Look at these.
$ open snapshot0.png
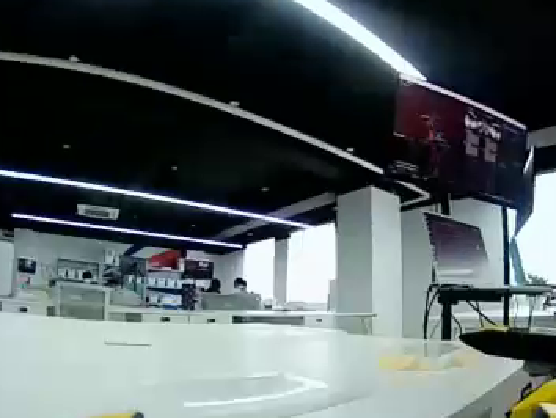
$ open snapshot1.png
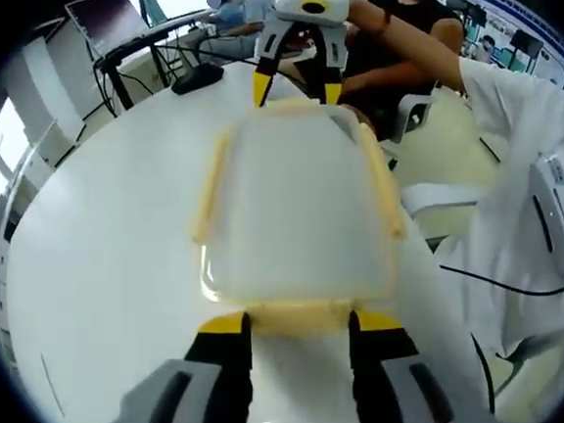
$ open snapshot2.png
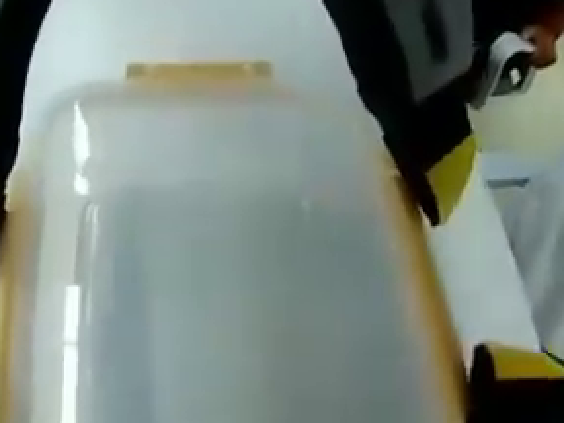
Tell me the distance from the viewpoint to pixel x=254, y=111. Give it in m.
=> 0.253 m.
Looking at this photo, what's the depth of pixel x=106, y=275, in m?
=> 0.183 m.
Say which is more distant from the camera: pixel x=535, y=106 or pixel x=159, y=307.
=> Pixel x=535, y=106.
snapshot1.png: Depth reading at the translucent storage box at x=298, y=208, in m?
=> 0.153 m.
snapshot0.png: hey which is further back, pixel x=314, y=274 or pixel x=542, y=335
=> Pixel x=314, y=274.
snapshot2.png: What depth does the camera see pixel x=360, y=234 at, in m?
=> 0.224 m.
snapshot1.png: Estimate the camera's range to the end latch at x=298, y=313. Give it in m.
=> 0.107 m.
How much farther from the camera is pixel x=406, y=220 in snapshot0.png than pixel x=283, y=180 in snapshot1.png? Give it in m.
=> 4.956 m.
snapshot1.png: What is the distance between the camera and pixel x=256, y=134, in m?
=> 0.202 m.
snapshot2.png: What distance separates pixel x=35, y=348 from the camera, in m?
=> 0.157 m.
